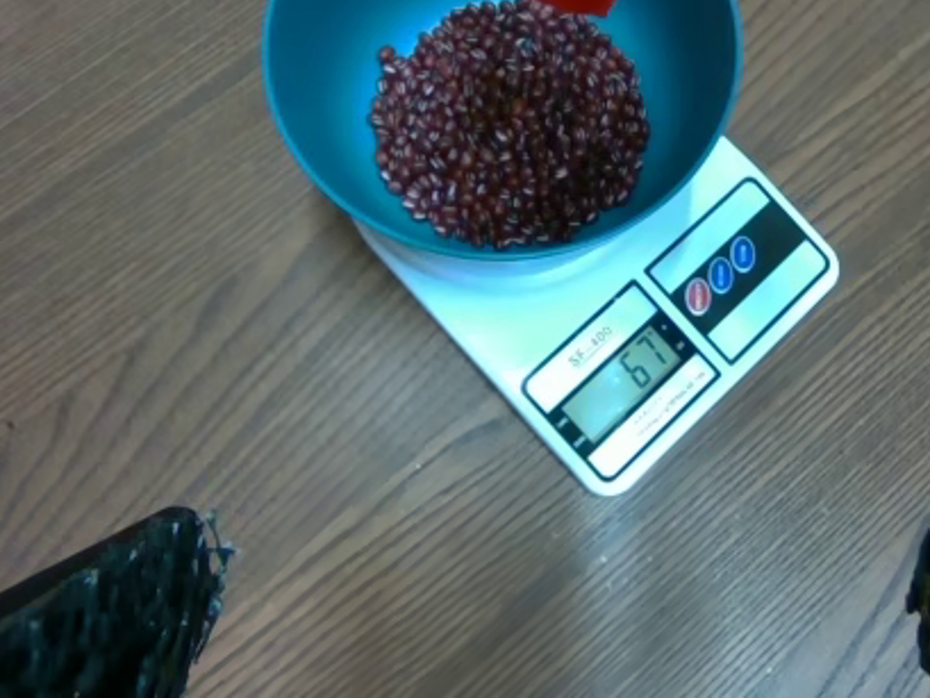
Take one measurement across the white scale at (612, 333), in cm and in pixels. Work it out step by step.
Actual size ≈ 14.9 cm
Opposite edges: (483, 370), (733, 148)
Apparent size = √((733 - 483)² + (370 - 148)²) = 334 px
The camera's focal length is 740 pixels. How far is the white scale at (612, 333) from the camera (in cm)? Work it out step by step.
Depth = focal length · actual size / apparent size = 740 · 14.9 / 334 = 33.0 cm
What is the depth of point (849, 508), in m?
0.318
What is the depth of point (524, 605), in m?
0.301
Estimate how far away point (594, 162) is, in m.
0.303
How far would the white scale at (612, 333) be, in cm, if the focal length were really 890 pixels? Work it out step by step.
Depth = focal length · actual size / apparent size = 890 · 14.9 / 334 = 39.7 cm
